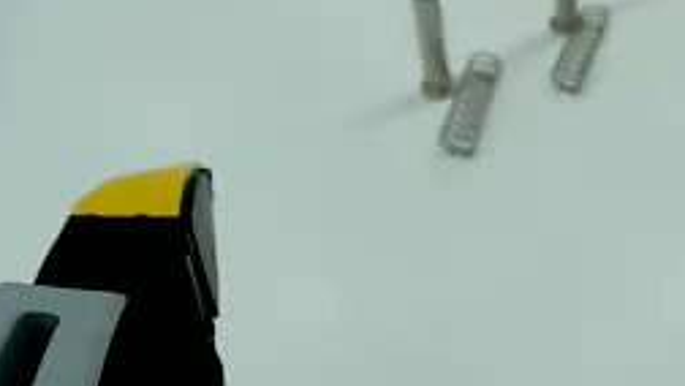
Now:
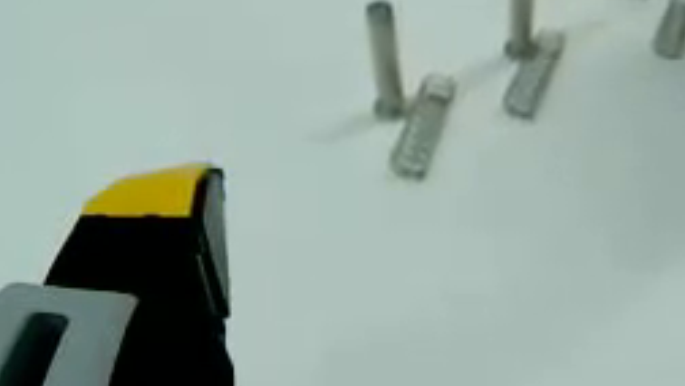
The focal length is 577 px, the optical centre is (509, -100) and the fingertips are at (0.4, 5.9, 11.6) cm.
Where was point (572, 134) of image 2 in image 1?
[617, 109]
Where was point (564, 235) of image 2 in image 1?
[611, 210]
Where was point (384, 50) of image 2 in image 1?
[429, 28]
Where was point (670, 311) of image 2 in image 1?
out of view
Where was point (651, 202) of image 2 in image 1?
out of view
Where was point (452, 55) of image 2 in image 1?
[497, 32]
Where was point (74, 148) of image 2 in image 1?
[110, 144]
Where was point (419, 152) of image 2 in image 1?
[468, 130]
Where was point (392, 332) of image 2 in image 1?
[439, 314]
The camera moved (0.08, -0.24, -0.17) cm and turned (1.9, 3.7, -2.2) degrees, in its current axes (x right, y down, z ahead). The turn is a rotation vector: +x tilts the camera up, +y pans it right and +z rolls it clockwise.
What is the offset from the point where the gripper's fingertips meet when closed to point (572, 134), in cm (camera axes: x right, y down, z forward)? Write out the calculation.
Same point in image 1: (617, 109)
Lens distortion: too large to triangulate
Depth by eye ~ 24.2 cm
Right of the camera ~ 2.8 cm
Down from the camera ~ 10.5 cm
Offset = (right, down, depth) - fingertips = (2.8, 10.5, 24.2) - (0.4, 5.9, 11.6) = (2.4, 4.6, 12.6) cm
If I closed now, would that point be between the fingertips? no
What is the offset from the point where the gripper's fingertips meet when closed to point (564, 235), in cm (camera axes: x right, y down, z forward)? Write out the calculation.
Same point in image 1: (611, 210)
Lens distortion: too large to triangulate
Depth by eye ~ 19.2 cm
Right of the camera ~ 2.1 cm
Down from the camera ~ 12.7 cm
Offset = (right, down, depth) - fingertips = (2.1, 12.7, 19.2) - (0.4, 5.9, 11.6) = (1.7, 6.8, 7.6) cm
If I closed now, would that point be between the fingertips? no
